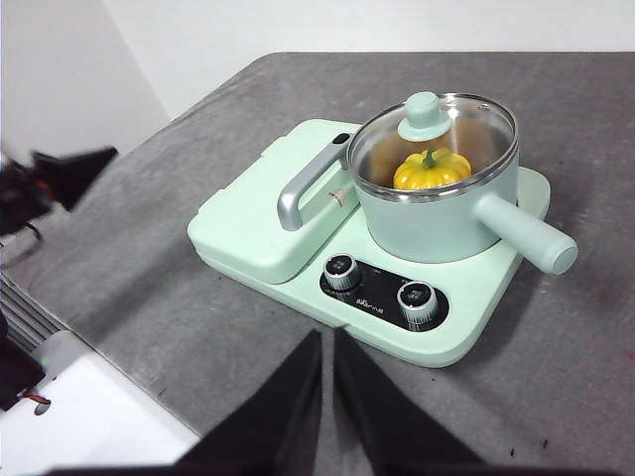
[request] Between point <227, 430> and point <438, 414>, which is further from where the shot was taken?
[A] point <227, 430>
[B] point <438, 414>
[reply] [B] point <438, 414>
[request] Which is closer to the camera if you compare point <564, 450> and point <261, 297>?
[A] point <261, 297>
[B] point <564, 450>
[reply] [B] point <564, 450>
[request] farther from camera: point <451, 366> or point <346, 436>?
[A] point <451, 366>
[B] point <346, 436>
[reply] [A] point <451, 366>
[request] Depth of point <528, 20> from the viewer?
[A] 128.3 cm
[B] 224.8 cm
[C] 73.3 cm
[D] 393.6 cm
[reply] [C] 73.3 cm
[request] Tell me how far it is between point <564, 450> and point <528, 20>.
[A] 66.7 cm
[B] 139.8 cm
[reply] [A] 66.7 cm
